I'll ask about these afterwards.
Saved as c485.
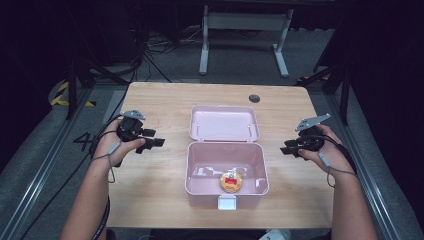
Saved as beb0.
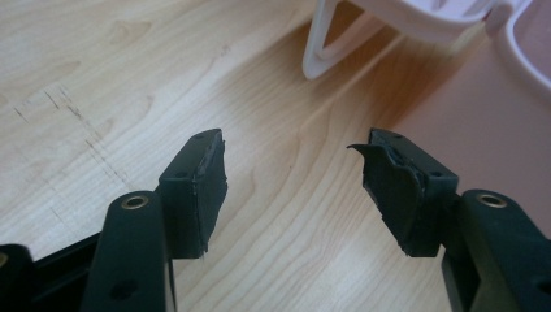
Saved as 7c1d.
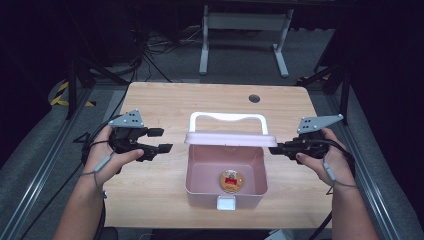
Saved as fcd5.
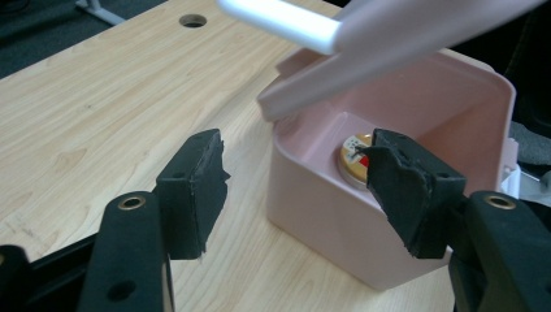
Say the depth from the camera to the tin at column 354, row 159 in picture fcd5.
The camera is 32.8cm from the tin at column 354, row 159 in picture fcd5.
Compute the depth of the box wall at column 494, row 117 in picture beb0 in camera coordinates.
Around 13.9cm.
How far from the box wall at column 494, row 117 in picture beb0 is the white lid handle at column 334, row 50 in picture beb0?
approx 17.1cm
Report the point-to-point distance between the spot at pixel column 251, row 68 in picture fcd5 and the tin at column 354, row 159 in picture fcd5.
Best guess: 22.6cm.
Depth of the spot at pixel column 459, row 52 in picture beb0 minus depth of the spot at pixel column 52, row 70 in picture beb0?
Roughly 11.1cm farther from the camera.
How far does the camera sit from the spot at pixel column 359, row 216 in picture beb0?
Maybe 21.3cm.
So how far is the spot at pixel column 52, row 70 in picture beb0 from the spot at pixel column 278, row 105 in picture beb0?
I get 17.3cm.
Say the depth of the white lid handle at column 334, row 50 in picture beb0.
It's about 27.8cm away.
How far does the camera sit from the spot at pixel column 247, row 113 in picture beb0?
The depth is 22.8cm.
